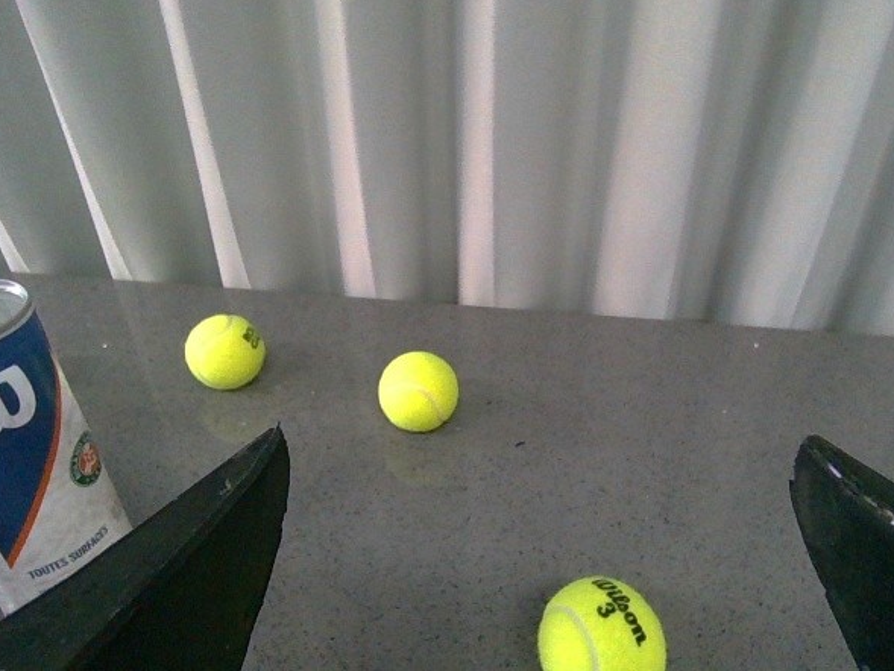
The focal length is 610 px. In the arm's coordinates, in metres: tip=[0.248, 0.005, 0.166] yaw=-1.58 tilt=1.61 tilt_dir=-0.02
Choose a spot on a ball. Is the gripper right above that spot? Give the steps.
Ball: pixel (601, 630)
Where the gripper would land: below the image
Error right in the image ≈ 0.048 m
Error up in the image ≈ 0.112 m
Image right, in the arm's axes = (cos(yaw), sin(yaw)) = (cos(-1.58), sin(-1.58)) = (-0.009, -1.000)
Image up, in the arm's axes = (-sin(yaw), cos(yaw)) = (1.000, -0.009)
Move = error right × image right + error up × image up = 0.048 × (-0.009, -1.000) + 0.112 × (1.000, -0.009) = (0.112, -0.049) m
New position = tip + move = (0.248, 0.005) + (0.112, -0.049) = (0.360, -0.044) m
Length of the move = √(0.112² + (-0.049)²) = 0.122 m
Lined up (within 0.02 m)? 0.122 ≥ 0.02, so no
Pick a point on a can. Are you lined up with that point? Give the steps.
Can: pixel (34, 460)
Where the gripper would land: below the image
Error right in the image ≈ -0.205 m
Error up in the image ≈ 0.123 m
Image right, in the arm's axes = (cos(yaw), sin(yaw)) = (cos(-1.58), sin(-1.58)) = (-0.009, -1.000)
Image up, in the arm's axes = (-sin(yaw), cos(yaw)) = (1.000, -0.009)
Move = error right × image right + error up × image up = -0.205 × (-0.009, -1.000) + 0.123 × (1.000, -0.009) = (0.125, 0.204) m
New position = tip + move = (0.248, 0.005) + (0.125, 0.204) = (0.373, 0.209) m
Length of the move = √(0.125² + 0.204²) = 0.239 m
Lined up (within 0.02 m)? 0.239 ≥ 0.02, so no
